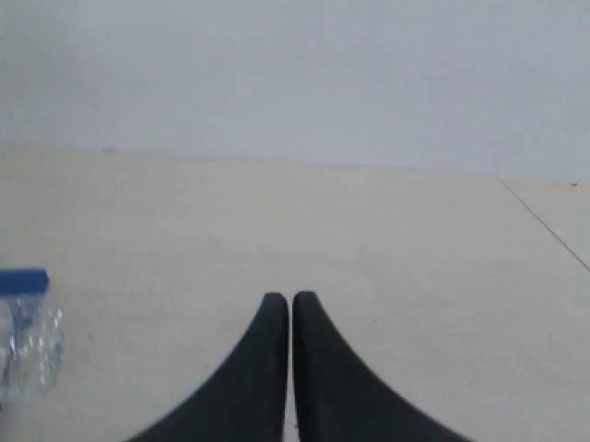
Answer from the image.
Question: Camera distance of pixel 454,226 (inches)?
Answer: I'd say 22.4 in.

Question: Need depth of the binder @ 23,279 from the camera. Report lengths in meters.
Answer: Around 0.411 m.

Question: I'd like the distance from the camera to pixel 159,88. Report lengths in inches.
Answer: I'd estimate 25.1 in.

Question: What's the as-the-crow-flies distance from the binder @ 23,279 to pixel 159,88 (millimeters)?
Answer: They're about 326 mm apart.

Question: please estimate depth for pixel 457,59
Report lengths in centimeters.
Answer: Roughly 63.3 cm.

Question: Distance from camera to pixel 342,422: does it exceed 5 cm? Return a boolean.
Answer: true

